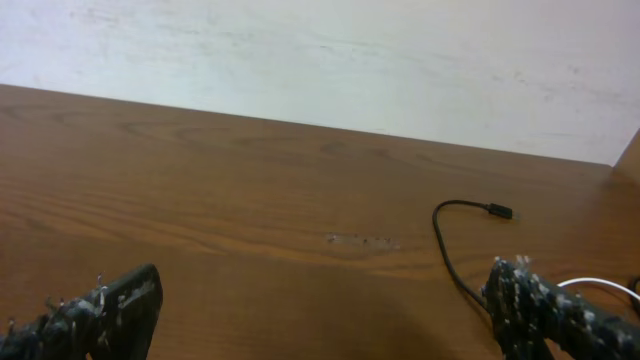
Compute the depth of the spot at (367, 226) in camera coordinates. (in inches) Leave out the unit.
15.0

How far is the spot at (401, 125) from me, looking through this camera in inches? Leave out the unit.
23.9

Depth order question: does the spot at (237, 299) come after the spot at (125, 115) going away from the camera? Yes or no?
no

